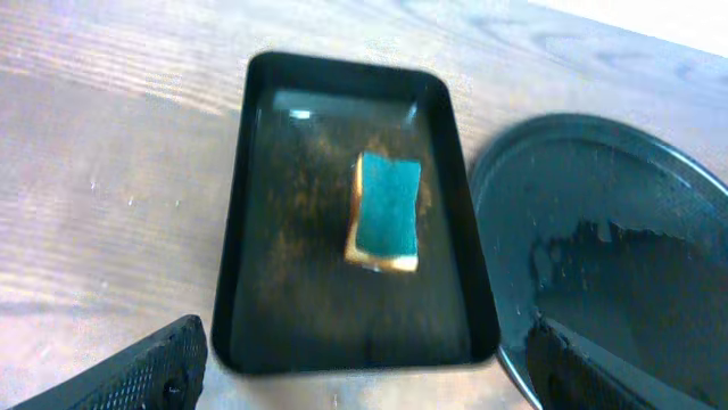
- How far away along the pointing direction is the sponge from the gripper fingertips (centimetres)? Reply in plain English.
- About 17.0 cm along the axis.
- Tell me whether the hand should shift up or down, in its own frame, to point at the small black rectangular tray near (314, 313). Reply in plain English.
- Move the gripper down.
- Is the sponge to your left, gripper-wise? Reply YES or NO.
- NO.
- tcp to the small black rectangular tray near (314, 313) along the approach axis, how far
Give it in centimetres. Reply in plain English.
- 13.1 cm ahead.
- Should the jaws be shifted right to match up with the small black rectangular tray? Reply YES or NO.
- NO.
